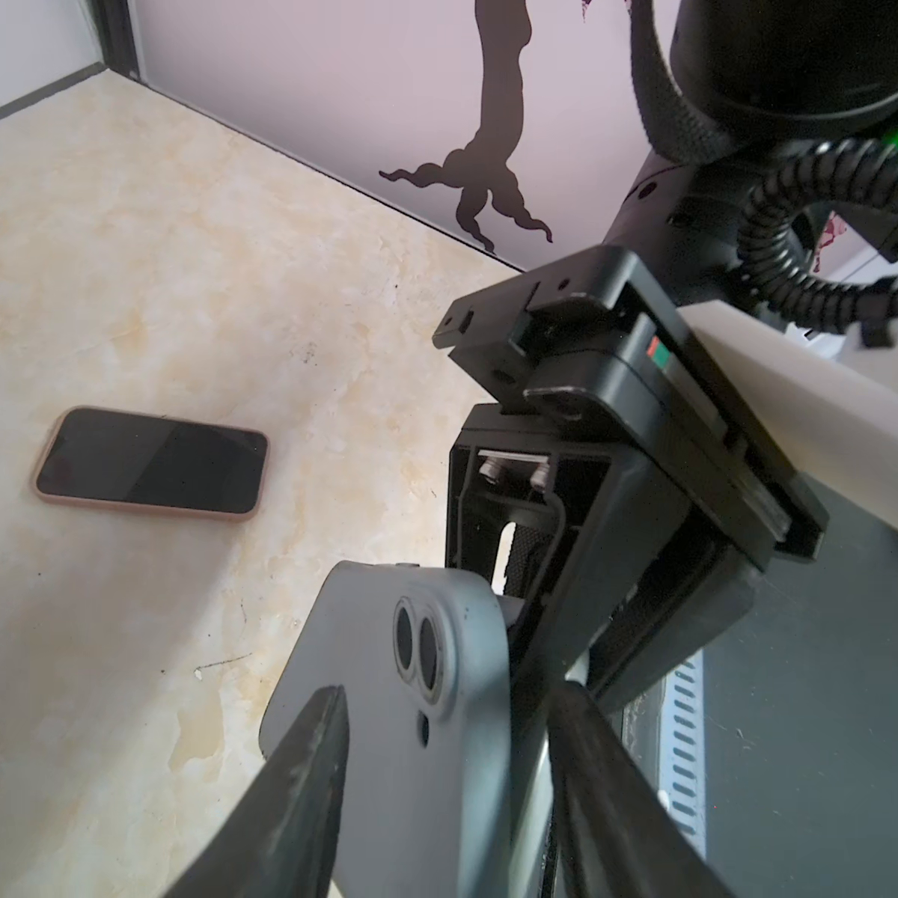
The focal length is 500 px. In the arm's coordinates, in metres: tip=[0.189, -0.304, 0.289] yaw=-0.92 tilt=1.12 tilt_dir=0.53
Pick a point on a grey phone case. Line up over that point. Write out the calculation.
Grey phone case: pixel (441, 784)
Going straight down, the gripper lands at: (440, 717)
Error right in the picture ≈ 0.002 m
Error up in the picture ≈ -0.009 m
Picture right, in the arm's axes = (cos(yaw), sin(yaw)) = (cos(-0.92), sin(-0.92)) = (0.606, -0.796)
Picture up, in the arm's axes = (-sin(yaw), cos(yaw)) = (0.796, 0.606)
Move = error right · picture right + error up · picture up = 0.002 · (0.606, -0.796) + (-0.009) · (0.796, 0.606) = (-0.006, -0.007) m
Target = tip + move = (0.189, -0.304) + (-0.006, -0.007) = (0.183, -0.311) m
Length of the move = √((-0.006)² + (-0.007)²) = 0.009 m
Lined up before moving (within 0.02 m)? 0.009 < 0.02, so yes
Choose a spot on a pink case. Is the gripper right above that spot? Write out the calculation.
Pink case: pixel (150, 462)
Going straight down, the gripper lands at: (440, 717)
Error right in the picture ≈ -0.162 m
Error up in the picture ≈ 0.194 m
Picture right, in the arm's axes = (cos(yaw), sin(yaw)) = (cos(-0.92), sin(-0.92)) = (0.606, -0.796)
Picture up, in the arm's axes = (-sin(yaw), cos(yaw)) = (0.796, 0.606)
Move = error right · picture right + error up · picture up = -0.162 · (0.606, -0.796) + 0.194 · (0.796, 0.606) = (0.056, 0.247) m
Target = tip + move = (0.189, -0.304) + (0.056, 0.247) = (0.245, -0.057) m
Length of the move = √(0.056² + 0.247²) = 0.253 m
Lined up (within 0.02 m)? 0.253 ≥ 0.02, so no
